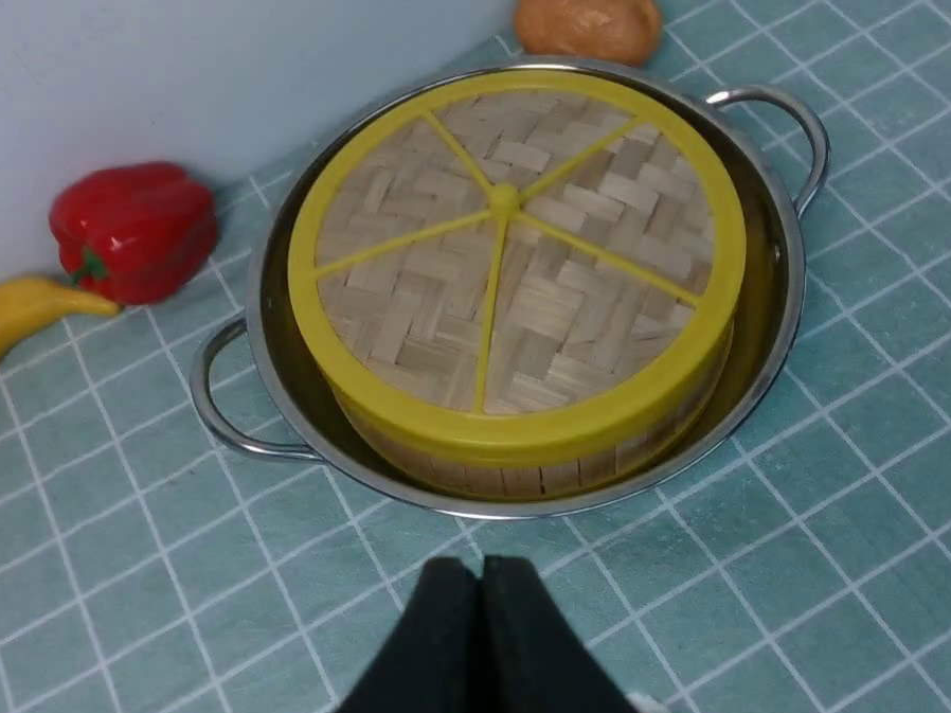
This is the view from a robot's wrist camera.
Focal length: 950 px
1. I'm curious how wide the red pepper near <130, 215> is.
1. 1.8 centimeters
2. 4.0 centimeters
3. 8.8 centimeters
3
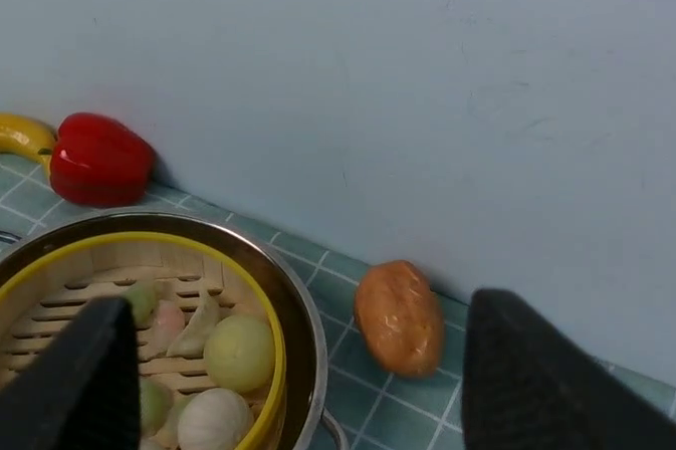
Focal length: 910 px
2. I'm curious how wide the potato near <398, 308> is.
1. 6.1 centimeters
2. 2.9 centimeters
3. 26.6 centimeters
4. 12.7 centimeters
1
